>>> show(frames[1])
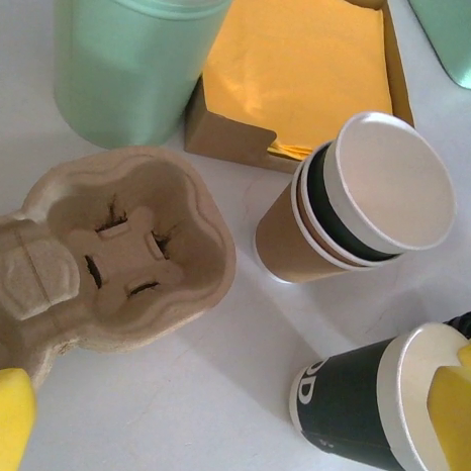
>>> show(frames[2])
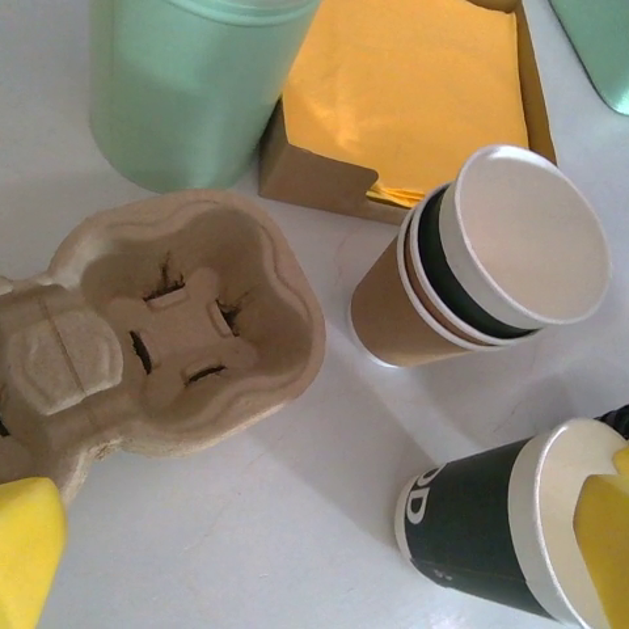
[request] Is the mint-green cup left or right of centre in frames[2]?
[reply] left
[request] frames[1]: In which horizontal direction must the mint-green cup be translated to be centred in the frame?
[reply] right
